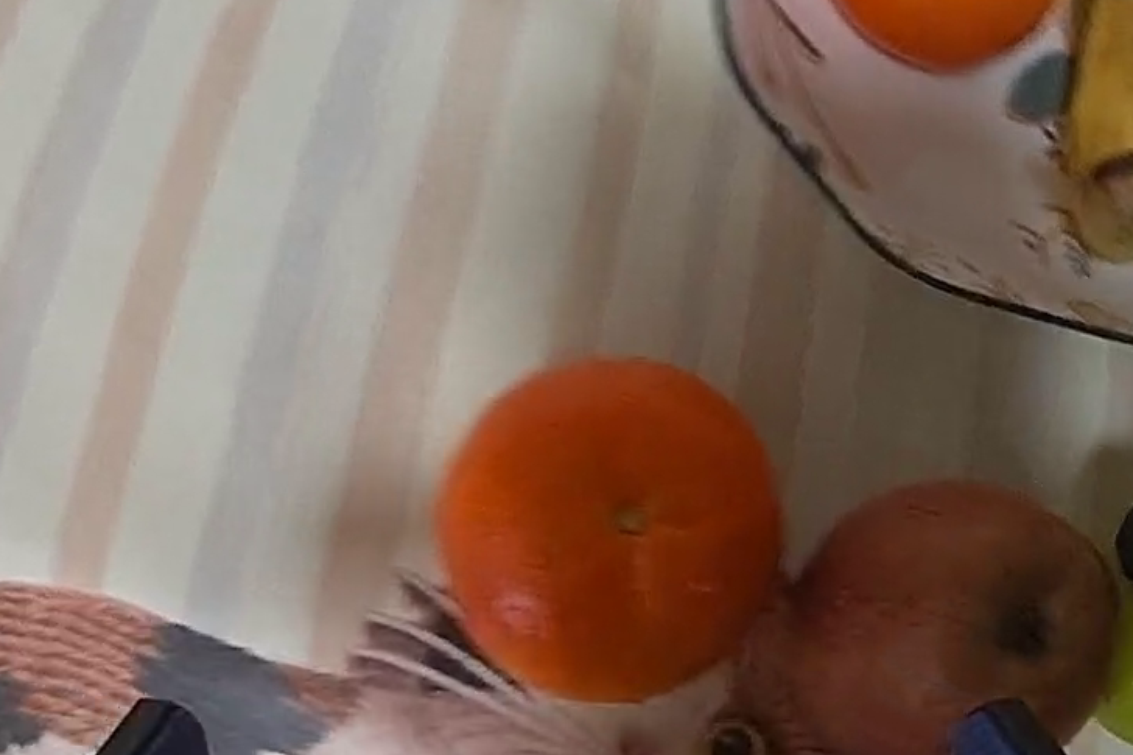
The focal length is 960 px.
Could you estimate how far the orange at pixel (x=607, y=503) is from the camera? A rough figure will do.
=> From the viewpoint of this photo, the orange at pixel (x=607, y=503) is 16 cm away.
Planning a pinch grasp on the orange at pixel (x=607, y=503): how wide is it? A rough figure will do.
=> Edge to edge, the orange at pixel (x=607, y=503) spans 6 cm.
